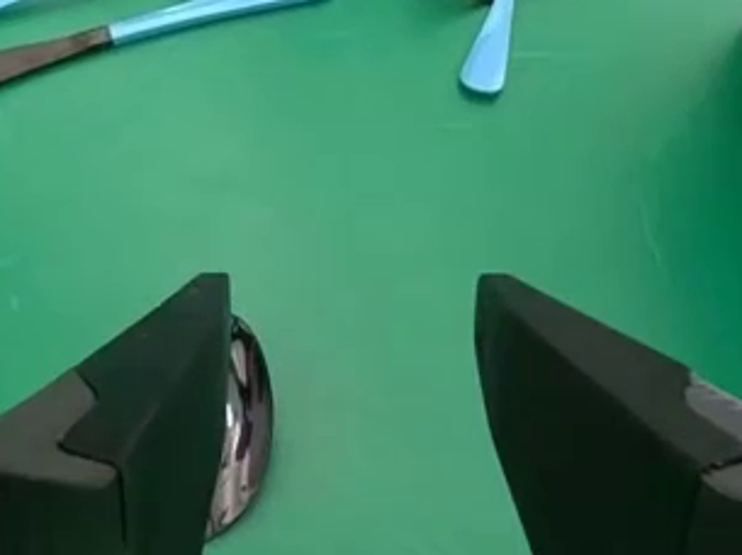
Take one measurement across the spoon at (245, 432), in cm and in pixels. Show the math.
Physical size ≈ 5.3 cm
Edge pixels: (235, 522), (257, 336)
Size in pixels = √((257 − 235)² + (522 − 336)²) = 187 px
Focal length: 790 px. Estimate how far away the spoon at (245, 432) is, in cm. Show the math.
Distance = focal length × physical size / size in pixels = 790 × 5.3 / 187 = 22.4 cm
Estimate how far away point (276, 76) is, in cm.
32.0
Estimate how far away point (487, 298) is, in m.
0.103
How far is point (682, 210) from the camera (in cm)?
28.6
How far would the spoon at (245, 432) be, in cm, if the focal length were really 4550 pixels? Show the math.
Distance = focal length × physical size / size in pixels = 4550 × 5.3 / 187 = 129.0 cm
